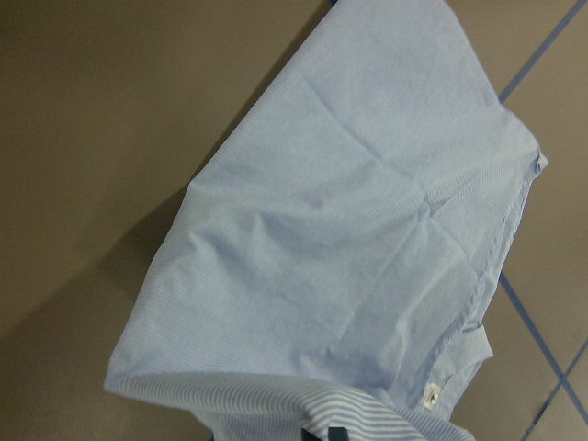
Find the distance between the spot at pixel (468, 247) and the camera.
Depth: 41.8cm.
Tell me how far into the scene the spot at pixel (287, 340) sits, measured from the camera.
32.0cm, roughly.
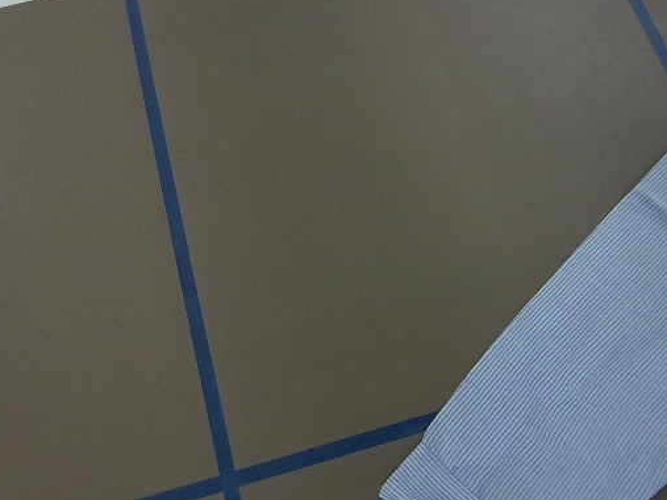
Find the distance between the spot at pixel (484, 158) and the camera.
Depth: 45.3cm.
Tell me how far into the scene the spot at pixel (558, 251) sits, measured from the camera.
43.4cm, roughly.
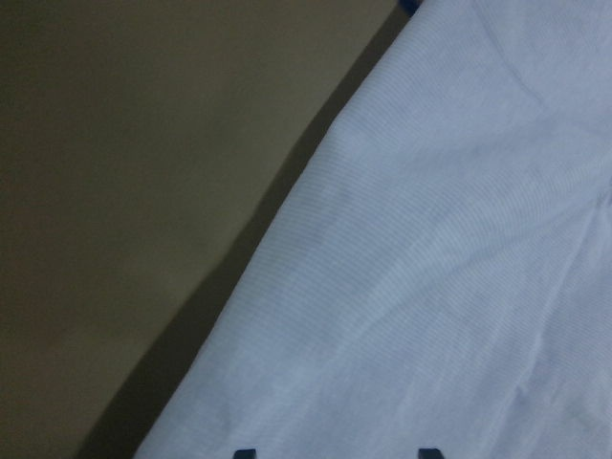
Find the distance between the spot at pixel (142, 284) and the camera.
Depth: 17.9cm.
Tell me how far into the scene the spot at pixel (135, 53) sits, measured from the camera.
17.6cm, roughly.
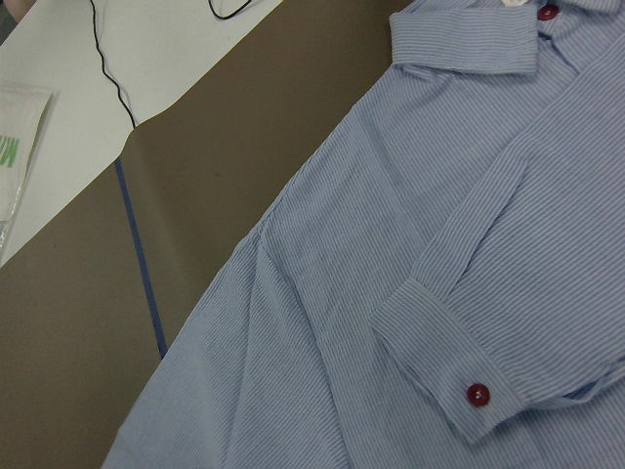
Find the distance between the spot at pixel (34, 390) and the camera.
Depth: 51.4cm.
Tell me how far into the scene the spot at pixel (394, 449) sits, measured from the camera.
29.4cm, roughly.
